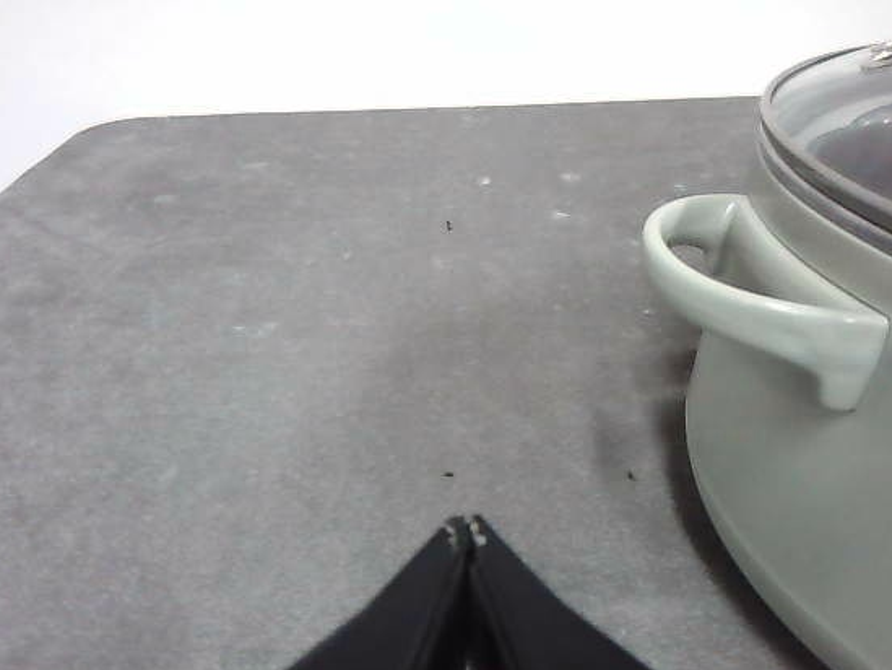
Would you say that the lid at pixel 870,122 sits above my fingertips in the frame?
Yes.
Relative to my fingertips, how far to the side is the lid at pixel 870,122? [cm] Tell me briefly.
Best guess: 13.8 cm right.
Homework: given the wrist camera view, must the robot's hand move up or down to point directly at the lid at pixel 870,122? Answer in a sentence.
Go up.
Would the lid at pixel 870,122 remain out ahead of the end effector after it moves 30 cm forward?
No.
